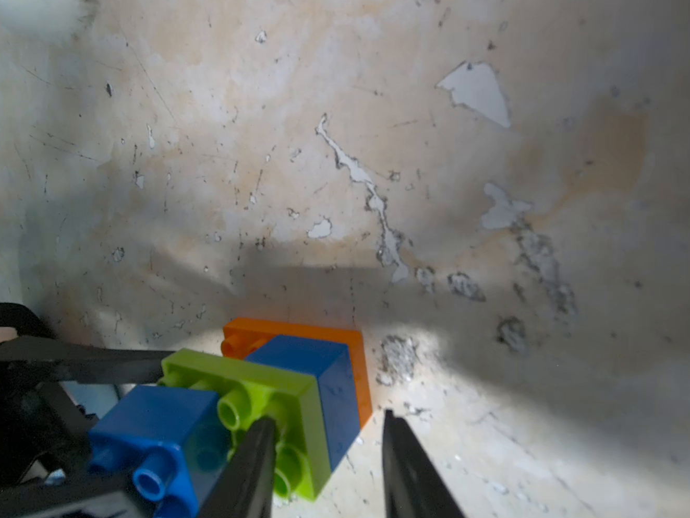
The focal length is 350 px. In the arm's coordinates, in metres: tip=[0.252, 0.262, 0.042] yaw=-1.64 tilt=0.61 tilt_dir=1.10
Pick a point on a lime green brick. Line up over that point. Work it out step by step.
Lime green brick: pixel (260, 390)
Going straight down, the gripper lands at: (321, 436)
Error right in the image ≈ -0.017 m
Error up in the image ≈ 0.011 m
Image right, in the arm's axes = (cos(yaw), sin(yaw)) = (cos(-1.64), sin(-1.64)) = (-0.069, -0.998)
Image up, in the arm's axes = (-sin(yaw), cos(yaw)) = (0.998, -0.069)
Move = error right · image right + error up · image up = -0.017 · (-0.069, -0.998) + 0.011 · (0.998, -0.069) = (0.012, 0.016) m
New position = tip + move = (0.252, 0.262) + (0.012, 0.016) = (0.264, 0.278) m
Distance to move = √(0.012² + 0.016²) = 0.02000 m
Already lined up (within 0.02 m)? 0.02000 ≥ 0.02, so no
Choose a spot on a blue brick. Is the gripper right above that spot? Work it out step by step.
Blue brick: pixel (163, 433)
Going straight down, the gripper lands at: (321, 436)
Error right in the image ≈ -0.033 m
Error up in the image ≈ 0.003 m
Image right, in the arm's axes = (cos(yaw), sin(yaw)) = (cos(-1.64), sin(-1.64)) = (-0.069, -0.998)
Image up, in the arm's axes = (-sin(yaw), cos(yaw)) = (0.998, -0.069)
Move = error right · image right + error up · image up = -0.033 · (-0.069, -0.998) + 0.003 · (0.998, -0.069) = (0.005, 0.033) m
New position = tip + move = (0.252, 0.262) + (0.005, 0.033) = (0.257, 0.295) m
Distance to move = √(0.005² + 0.033²) = 0.033 m
Lined up (within 0.02 m)? 0.033 ≥ 0.02, so no
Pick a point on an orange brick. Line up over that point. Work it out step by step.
Orange brick: pixel (246, 333)
Going straight down, the gripper lands at: (321, 436)
Error right in the image ≈ -0.049 m
Error up in the image ≈ 0.005 m
Image right, in the arm's axes = (cos(yaw), sin(yaw)) = (cos(-1.64), sin(-1.64)) = (-0.069, -0.998)
Image up, in the arm's axes = (-sin(yaw), cos(yaw)) = (0.998, -0.069)
Move = error right · image right + error up · image up = -0.049 · (-0.069, -0.998) + 0.005 · (0.998, -0.069) = (0.008, 0.049) m
New position = tip + move = (0.252, 0.262) + (0.008, 0.049) = (0.260, 0.311) m
Distance to move = √(0.008² + 0.049²) = 0.050 m
Already lined up (within 0.02 m)? 0.050 ≥ 0.02, so no
